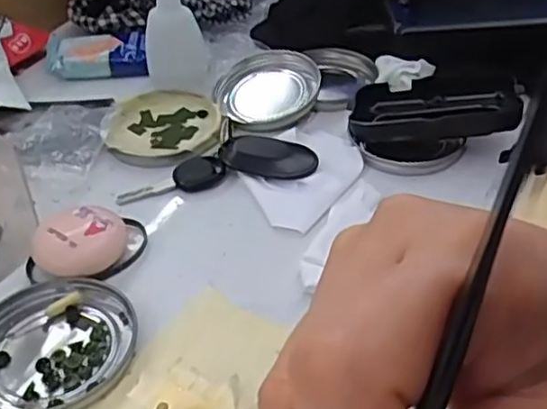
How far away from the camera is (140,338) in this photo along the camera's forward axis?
341 mm

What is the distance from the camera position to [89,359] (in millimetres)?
335

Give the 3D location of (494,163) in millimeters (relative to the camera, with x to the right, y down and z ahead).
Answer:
(140, -26, 420)

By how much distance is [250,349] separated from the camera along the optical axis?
0.336 m

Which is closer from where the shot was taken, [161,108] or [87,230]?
[87,230]

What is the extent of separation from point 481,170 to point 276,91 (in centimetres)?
17.1

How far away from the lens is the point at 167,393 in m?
0.280

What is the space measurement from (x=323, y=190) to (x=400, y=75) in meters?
0.130

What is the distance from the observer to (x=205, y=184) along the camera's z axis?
0.430 metres

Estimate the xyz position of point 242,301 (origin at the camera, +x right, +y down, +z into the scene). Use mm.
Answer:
(-16, 51, 360)

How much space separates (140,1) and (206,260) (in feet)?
0.942

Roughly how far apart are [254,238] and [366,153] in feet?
0.328

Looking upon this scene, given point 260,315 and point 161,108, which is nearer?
point 260,315

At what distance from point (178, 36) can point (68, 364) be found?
0.265 metres

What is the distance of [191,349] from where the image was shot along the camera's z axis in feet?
1.099

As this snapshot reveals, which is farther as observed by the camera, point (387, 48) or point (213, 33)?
point (213, 33)

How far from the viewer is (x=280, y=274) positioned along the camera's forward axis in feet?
1.216

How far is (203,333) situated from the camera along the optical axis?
0.344m

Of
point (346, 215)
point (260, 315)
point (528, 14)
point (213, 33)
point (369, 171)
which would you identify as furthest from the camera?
point (213, 33)

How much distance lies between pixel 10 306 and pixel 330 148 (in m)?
0.216

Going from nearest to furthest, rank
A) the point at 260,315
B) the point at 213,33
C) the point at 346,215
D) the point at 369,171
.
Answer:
the point at 260,315 → the point at 346,215 → the point at 369,171 → the point at 213,33

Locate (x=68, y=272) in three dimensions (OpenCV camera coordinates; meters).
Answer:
(-0.107, 0.036, 0.367)

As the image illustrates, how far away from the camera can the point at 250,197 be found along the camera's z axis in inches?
16.42
